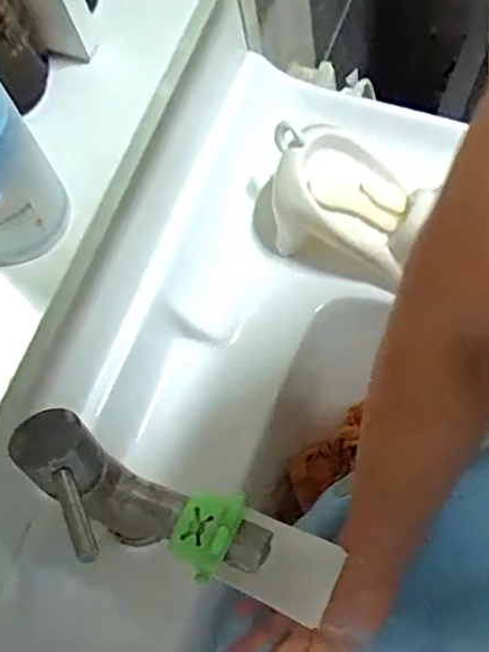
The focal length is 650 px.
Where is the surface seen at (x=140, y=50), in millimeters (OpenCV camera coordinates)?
(-41, -114, 346)

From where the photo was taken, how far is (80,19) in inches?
14.02

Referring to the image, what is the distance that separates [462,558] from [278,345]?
0.244m

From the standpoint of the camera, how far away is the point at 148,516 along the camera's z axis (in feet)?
1.322

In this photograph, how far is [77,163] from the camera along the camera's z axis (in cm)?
32.4

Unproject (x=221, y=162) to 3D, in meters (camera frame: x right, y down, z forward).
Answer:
(-0.013, -0.123, 0.604)

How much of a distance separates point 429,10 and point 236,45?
2.622 feet

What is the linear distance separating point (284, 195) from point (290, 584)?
31.2cm

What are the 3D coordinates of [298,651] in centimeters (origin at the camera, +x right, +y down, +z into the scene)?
(4.2, 26.7, 48.9)

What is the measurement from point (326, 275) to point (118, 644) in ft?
1.144

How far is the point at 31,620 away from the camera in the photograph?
462mm

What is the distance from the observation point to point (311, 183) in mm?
562

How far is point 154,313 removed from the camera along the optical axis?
563 mm

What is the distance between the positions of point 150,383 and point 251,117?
0.760ft

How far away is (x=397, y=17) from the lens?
1217 mm

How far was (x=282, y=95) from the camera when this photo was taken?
2.004 ft

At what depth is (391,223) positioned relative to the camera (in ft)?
1.882
